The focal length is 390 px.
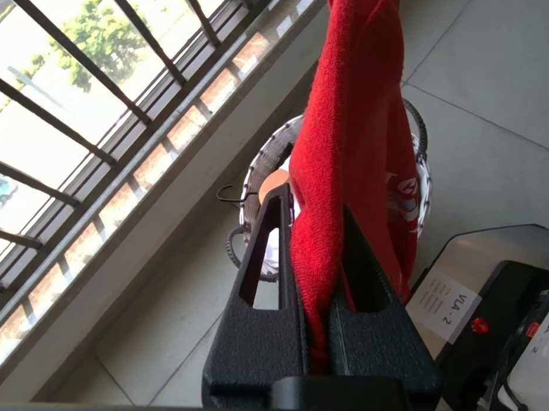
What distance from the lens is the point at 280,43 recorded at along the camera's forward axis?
977 millimetres

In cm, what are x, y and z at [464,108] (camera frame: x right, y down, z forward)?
(52.8, -27.1, 107.6)

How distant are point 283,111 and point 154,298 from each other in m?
0.684

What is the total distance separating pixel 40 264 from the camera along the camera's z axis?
2.931ft

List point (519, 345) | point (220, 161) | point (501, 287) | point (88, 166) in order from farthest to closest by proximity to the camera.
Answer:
point (220, 161) → point (88, 166) → point (501, 287) → point (519, 345)

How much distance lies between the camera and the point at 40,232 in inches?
34.75

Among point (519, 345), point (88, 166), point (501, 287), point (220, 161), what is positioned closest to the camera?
point (519, 345)

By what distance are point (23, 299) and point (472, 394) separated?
0.975 meters

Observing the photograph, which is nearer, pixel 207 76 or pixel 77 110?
pixel 77 110

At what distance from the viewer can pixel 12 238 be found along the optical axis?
806 mm

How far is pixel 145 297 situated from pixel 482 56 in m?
1.210

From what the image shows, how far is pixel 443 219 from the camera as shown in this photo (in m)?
0.994

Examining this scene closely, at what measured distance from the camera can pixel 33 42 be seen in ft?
2.176

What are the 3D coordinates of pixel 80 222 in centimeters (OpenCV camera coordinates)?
(-46.7, 4.1, 91.1)

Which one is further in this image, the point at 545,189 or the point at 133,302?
the point at 133,302

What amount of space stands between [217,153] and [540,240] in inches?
29.85

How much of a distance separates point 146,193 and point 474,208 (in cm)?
82.1

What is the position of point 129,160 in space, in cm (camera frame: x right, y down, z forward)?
(-35.4, -10.8, 92.8)

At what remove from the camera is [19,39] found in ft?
2.119

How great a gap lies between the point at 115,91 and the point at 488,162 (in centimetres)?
92.6

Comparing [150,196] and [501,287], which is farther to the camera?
[150,196]

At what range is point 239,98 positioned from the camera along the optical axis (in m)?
0.979

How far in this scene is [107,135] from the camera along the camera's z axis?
91.4cm
